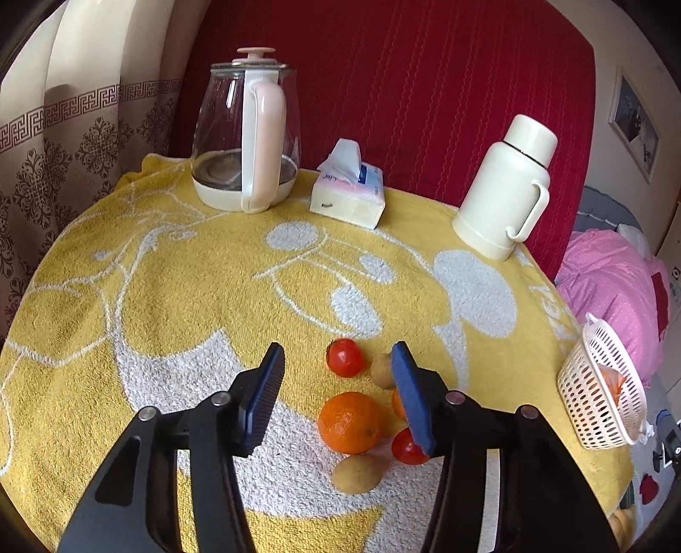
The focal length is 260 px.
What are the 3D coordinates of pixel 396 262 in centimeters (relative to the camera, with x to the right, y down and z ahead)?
(6.6, -2.0, 28.8)

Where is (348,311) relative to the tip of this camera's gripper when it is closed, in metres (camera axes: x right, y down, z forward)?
(0.010, -0.008, 0.097)

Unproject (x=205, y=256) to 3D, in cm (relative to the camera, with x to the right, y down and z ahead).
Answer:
(-12.6, -2.3, 22.8)

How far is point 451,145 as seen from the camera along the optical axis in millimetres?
752

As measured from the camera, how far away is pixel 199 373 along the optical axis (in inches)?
6.02

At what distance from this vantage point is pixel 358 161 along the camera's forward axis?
1.189 feet

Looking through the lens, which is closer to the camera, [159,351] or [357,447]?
[357,447]

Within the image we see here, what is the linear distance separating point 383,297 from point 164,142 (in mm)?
879

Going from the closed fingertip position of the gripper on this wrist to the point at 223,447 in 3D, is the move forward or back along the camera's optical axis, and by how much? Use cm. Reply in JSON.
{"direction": "back", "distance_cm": 7.5}

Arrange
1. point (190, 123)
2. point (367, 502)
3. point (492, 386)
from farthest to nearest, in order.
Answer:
point (190, 123)
point (492, 386)
point (367, 502)

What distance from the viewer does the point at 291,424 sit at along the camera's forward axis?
14.7 cm

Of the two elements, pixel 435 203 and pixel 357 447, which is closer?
pixel 357 447

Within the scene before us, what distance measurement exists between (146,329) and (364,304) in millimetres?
188

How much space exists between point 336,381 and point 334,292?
0.282 ft

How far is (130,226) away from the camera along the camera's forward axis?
227 millimetres

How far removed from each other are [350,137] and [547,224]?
91.4 centimetres

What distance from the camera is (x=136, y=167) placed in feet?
1.740

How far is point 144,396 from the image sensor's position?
4.95 inches

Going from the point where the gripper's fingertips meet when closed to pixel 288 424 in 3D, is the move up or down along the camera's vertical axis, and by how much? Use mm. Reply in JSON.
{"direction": "down", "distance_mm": 56}

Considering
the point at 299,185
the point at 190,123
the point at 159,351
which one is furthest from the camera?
the point at 190,123

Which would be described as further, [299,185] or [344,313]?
[299,185]

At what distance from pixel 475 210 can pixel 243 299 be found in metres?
0.370

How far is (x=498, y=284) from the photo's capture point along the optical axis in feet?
1.045

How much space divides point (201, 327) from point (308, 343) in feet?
0.278

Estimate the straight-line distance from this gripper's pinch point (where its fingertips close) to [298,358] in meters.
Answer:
0.065

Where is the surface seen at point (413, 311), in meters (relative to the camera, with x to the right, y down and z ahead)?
(0.073, 0.030, 0.246)

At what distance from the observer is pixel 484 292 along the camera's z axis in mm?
294
